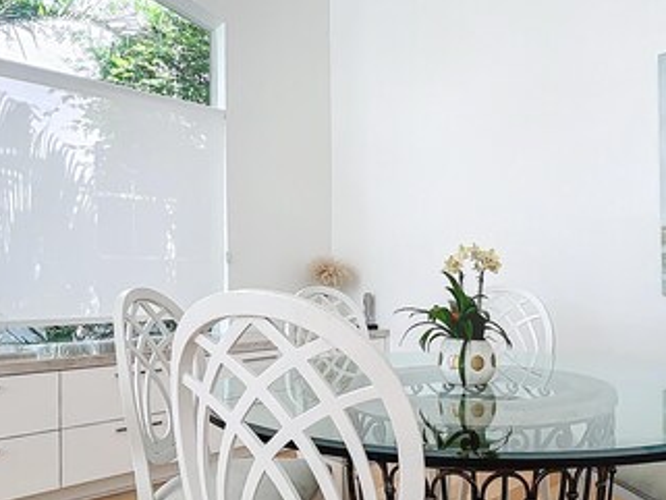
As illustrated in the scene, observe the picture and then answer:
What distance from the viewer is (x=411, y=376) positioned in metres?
1.76

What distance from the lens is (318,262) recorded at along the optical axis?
4.21 meters

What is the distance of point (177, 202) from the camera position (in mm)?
3666

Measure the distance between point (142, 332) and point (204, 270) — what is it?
208 cm

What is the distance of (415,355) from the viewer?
216cm

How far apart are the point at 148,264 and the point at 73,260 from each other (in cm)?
39

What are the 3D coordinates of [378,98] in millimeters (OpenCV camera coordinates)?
(329, -1015, 4123)

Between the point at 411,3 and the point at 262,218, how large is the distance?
1.68 metres

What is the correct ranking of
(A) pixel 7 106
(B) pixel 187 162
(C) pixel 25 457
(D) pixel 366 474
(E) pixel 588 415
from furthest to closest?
(B) pixel 187 162 > (A) pixel 7 106 > (C) pixel 25 457 > (E) pixel 588 415 > (D) pixel 366 474

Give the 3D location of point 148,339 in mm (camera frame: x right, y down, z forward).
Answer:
(-495, 249, 1725)

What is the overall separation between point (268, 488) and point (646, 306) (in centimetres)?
190

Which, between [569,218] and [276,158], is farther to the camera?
[276,158]

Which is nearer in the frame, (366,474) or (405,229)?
(366,474)

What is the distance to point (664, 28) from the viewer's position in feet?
8.34

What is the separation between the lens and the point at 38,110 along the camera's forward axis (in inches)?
126

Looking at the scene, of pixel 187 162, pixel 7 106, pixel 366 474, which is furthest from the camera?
pixel 187 162

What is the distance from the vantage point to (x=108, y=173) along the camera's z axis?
3406mm

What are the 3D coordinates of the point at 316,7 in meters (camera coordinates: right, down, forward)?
(-0.09, -1.72, 4.44)

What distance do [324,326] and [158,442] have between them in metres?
1.12

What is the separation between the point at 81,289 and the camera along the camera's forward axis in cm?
330

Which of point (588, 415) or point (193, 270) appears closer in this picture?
point (588, 415)

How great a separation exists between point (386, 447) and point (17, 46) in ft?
9.90

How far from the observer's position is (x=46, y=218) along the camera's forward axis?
320 cm
